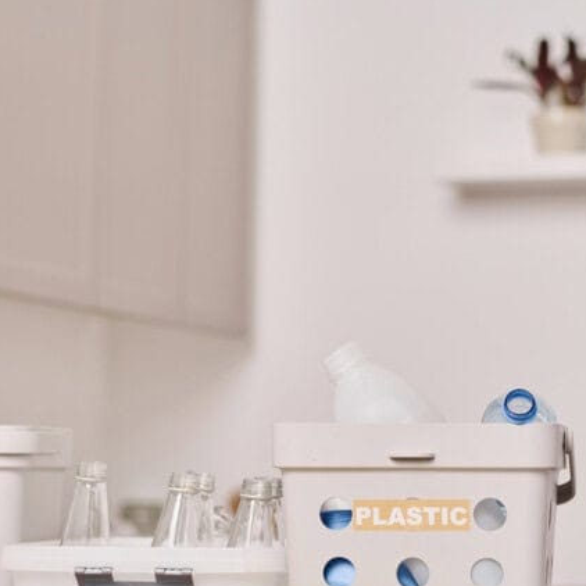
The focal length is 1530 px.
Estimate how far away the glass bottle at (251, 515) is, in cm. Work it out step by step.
Edges: (254, 475), (254, 546)
Physical span ≈ 6.5 cm
Apparent span = 546 − 475 = 71 px
Depth = focal length × physical span ÷ apparent span = 1530 × 6.5 ÷ 71 = 140.1 cm
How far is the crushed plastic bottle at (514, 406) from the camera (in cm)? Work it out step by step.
Edges: (481, 418), (557, 418)
Physical span ≈ 6.6 cm
Apparent span = 557 − 481 = 76 px
Depth = focal length × physical span ÷ apparent span = 1530 × 6.6 ÷ 76 = 132.9 cm
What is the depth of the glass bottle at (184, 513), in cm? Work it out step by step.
Edges: (185, 471), (185, 547)
Physical span ≈ 6.8 cm
Apparent span = 547 − 471 = 76 px
Depth = focal length × physical span ÷ apparent span = 1530 × 6.8 ÷ 76 = 136.9 cm
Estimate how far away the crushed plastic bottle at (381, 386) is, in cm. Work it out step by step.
Edges: (333, 416), (442, 416)
Physical span ≈ 9.9 cm
Apparent span = 442 − 333 = 109 px
Depth = focal length × physical span ÷ apparent span = 1530 × 9.9 ÷ 109 = 139.0 cm
